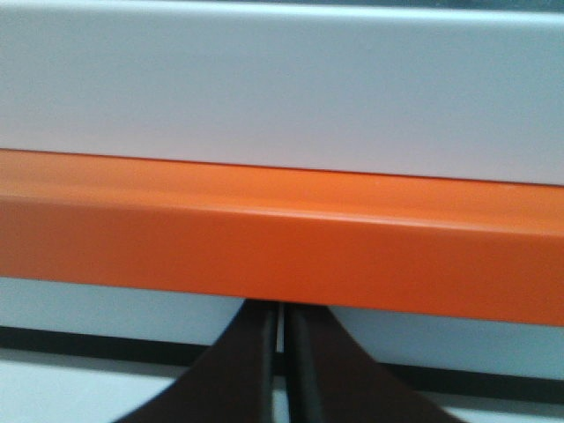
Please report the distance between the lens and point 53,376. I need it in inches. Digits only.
5.6
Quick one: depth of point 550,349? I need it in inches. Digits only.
4.8
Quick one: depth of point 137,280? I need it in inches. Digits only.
3.9
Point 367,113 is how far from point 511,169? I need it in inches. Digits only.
1.4
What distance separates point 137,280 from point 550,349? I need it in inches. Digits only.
4.5
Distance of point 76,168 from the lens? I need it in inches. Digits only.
4.0
